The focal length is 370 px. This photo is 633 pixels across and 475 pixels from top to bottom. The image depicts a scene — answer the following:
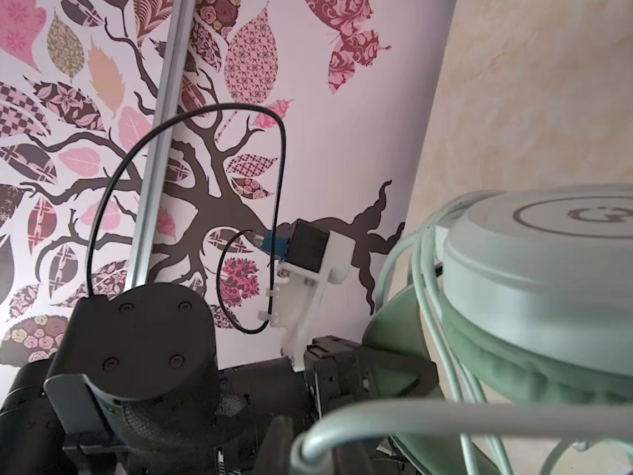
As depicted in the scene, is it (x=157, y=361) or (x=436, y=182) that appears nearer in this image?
(x=157, y=361)

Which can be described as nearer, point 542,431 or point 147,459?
point 542,431

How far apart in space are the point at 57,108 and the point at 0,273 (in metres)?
0.25

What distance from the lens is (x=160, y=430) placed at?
0.563 ft

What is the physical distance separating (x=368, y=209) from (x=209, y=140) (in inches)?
12.53

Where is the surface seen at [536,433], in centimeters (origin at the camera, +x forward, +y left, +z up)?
(6.6, -3.7, -3.1)

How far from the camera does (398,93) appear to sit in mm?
713

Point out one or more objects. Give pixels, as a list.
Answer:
- grey ringed emblem (606, 215)
- pale cord (485, 413)

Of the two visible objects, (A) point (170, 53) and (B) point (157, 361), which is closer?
(B) point (157, 361)

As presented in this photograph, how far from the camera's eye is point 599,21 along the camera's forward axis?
394 mm

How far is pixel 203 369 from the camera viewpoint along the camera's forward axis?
170 mm

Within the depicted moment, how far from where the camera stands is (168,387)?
0.16 metres

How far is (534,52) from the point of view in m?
0.47

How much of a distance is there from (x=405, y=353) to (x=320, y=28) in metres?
0.57

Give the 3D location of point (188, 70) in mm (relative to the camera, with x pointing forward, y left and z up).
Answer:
(595, 209, 255)

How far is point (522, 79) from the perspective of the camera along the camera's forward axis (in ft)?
1.57

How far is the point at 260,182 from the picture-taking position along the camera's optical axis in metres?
0.66

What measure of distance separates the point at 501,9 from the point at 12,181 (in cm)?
75.7
